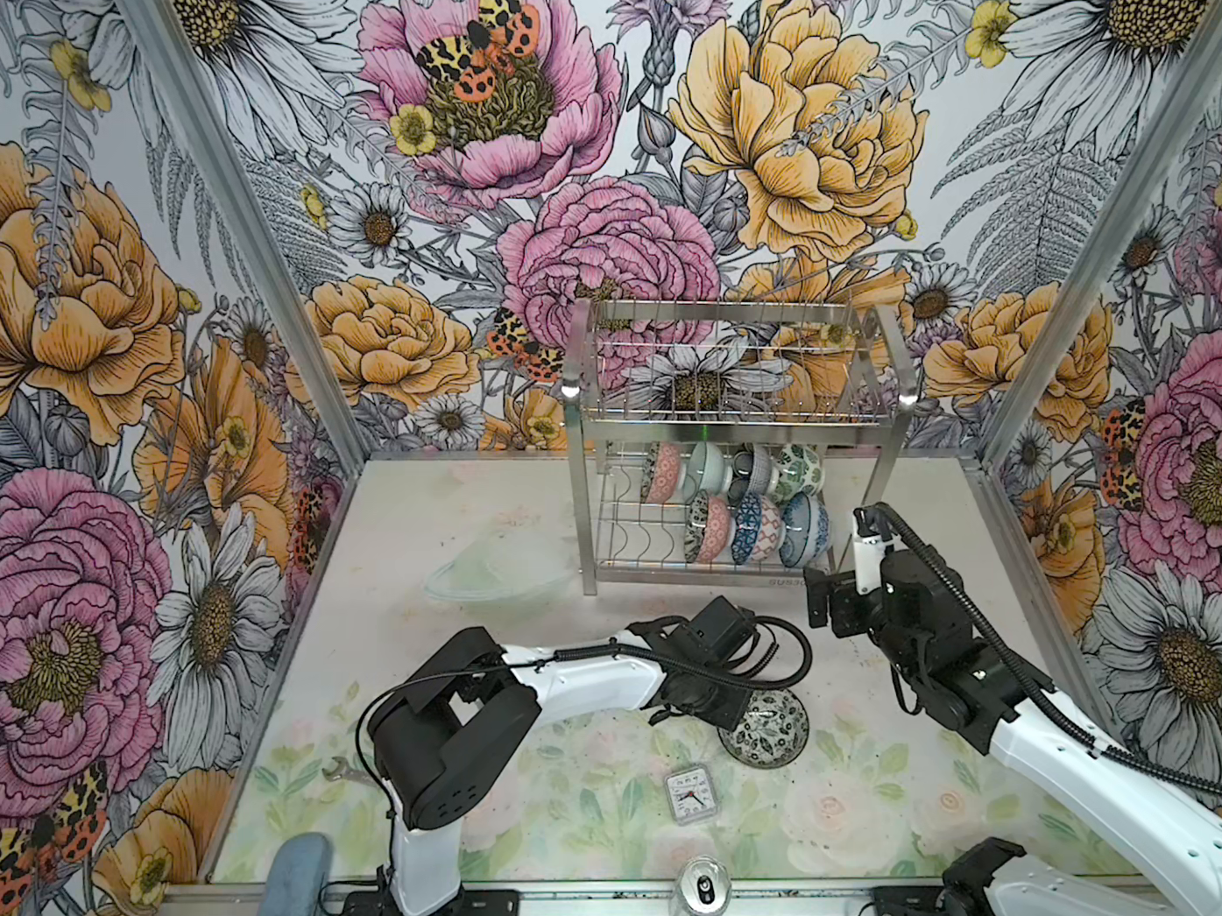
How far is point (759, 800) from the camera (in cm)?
84.5
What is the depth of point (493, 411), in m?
1.189
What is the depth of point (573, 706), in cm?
56.8
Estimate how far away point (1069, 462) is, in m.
1.068
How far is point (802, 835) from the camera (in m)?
0.819
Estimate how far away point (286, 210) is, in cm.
91.2
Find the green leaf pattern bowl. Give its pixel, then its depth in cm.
(794, 469), 113.7 cm
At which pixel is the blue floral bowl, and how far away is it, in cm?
(807, 528), 97.3 cm
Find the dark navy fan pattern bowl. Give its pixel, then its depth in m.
(752, 468), 1.048 m
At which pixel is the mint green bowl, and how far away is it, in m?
(706, 469), 1.047 m
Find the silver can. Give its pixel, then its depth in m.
(705, 886), 0.655 m
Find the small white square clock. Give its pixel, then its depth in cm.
(693, 795), 82.7 cm
